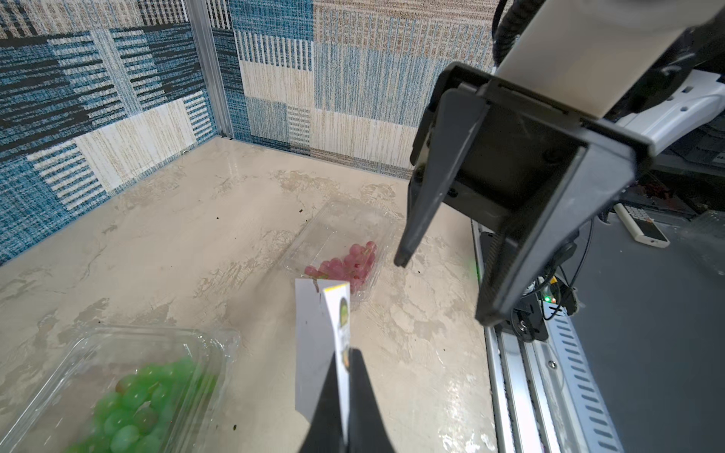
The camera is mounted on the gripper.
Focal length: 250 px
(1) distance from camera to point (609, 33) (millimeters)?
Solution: 94
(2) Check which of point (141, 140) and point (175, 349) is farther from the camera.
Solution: point (141, 140)
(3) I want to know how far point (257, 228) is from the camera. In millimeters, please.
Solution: 480
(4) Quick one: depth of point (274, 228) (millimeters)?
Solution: 484
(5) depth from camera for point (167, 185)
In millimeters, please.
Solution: 543
